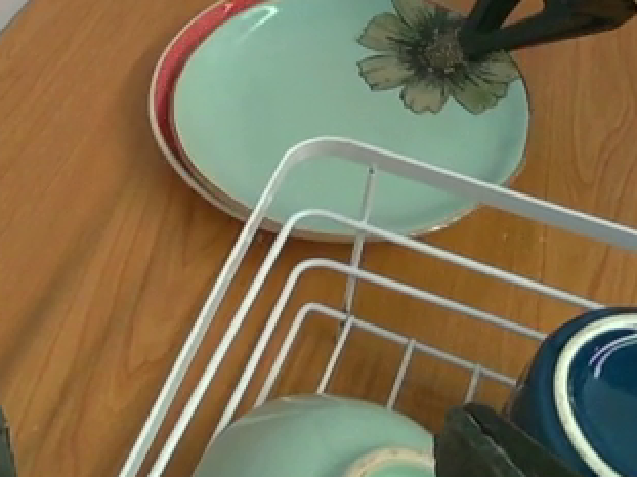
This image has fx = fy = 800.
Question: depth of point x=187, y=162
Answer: Approximately 42.4 centimeters.

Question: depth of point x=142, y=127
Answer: Approximately 47.5 centimeters.

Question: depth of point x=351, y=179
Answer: Approximately 44.1 centimeters.

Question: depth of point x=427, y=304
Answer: Approximately 41.8 centimeters.

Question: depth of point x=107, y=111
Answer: Approximately 48.1 centimeters.

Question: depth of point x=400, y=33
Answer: Approximately 50.0 centimeters.

